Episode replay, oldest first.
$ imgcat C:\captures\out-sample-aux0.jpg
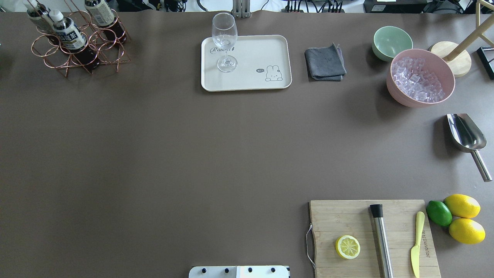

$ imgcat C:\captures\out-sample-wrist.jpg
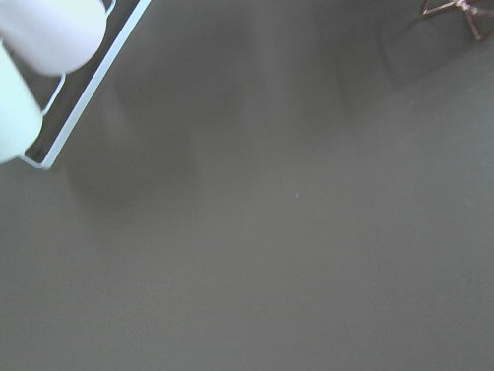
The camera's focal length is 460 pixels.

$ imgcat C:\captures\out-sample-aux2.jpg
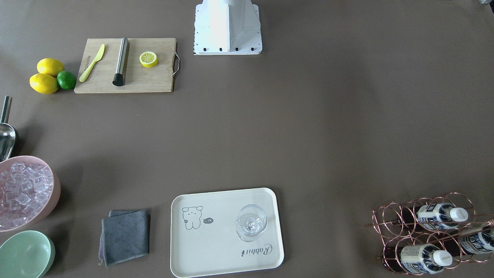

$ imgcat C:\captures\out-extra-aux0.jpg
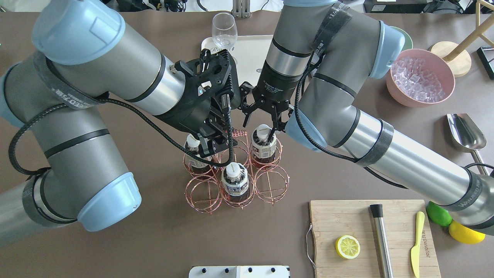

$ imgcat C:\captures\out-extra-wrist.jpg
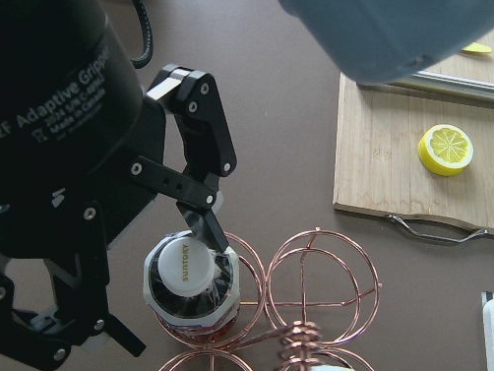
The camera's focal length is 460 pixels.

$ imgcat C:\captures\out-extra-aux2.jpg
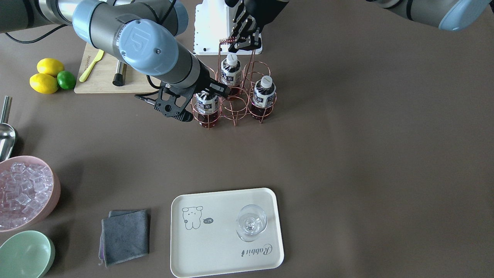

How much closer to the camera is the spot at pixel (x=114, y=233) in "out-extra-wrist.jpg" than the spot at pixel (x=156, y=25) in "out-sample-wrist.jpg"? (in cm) 23.4
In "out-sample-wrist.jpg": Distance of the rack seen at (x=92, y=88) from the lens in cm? 44.2
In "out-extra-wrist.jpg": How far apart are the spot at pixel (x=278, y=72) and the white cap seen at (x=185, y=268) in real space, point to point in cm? 35.3
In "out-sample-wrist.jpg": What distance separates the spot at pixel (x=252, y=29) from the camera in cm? 42.9
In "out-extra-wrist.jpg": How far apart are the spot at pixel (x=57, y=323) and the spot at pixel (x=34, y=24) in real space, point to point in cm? 13.2
